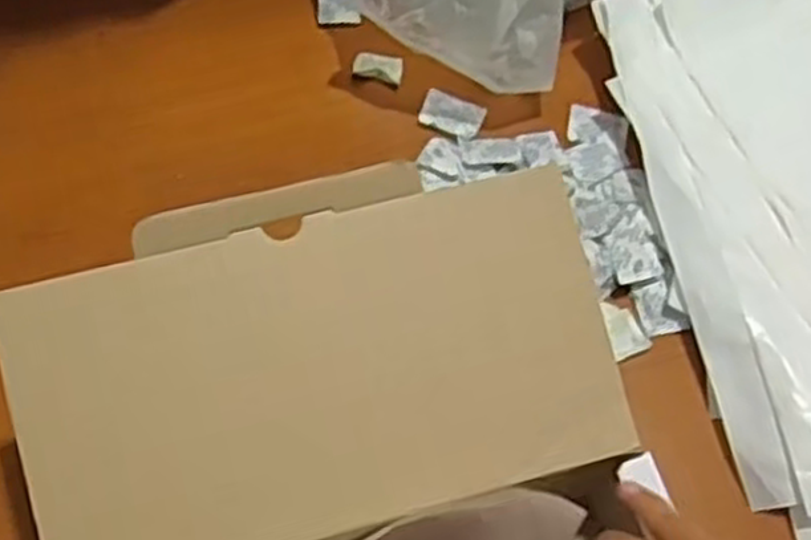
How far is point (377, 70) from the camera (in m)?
0.666
